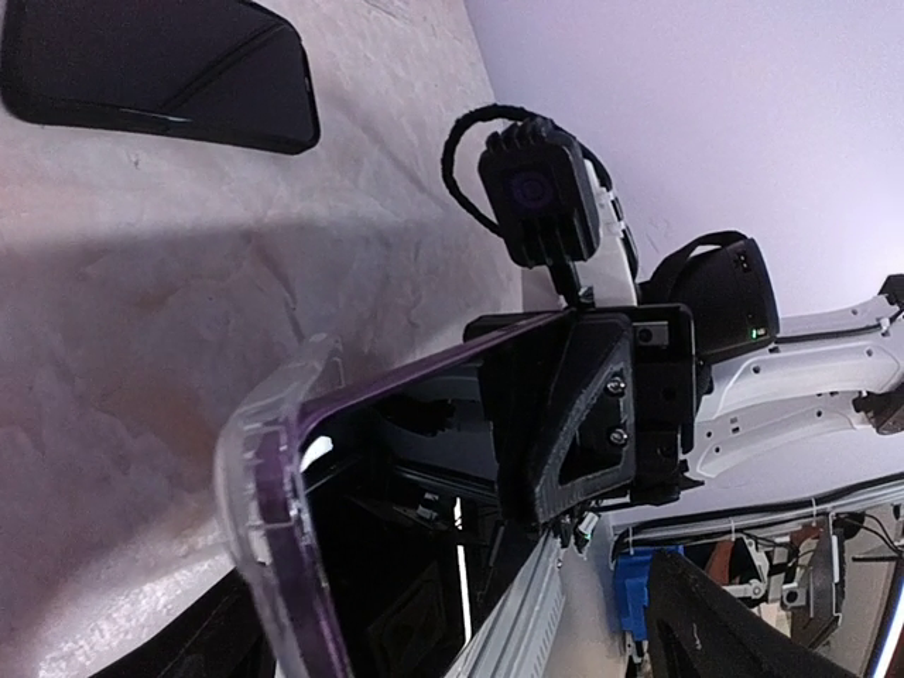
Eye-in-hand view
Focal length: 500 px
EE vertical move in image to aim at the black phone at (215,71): up
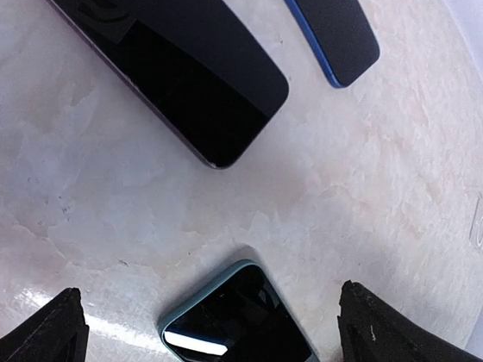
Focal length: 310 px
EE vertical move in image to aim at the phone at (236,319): down
